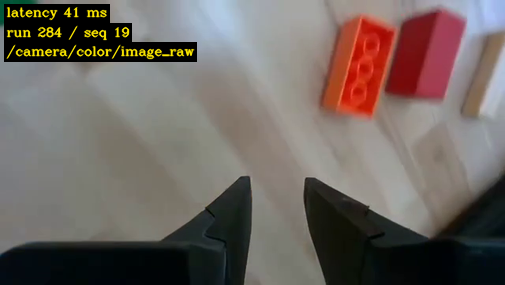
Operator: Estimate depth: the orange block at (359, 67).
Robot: ~0.180 m.
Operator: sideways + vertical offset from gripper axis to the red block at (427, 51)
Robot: Right: 0.108 m; up: 0.053 m.
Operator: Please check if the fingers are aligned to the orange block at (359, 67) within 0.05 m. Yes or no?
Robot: No.
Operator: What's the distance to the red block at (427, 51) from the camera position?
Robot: ~0.179 m.
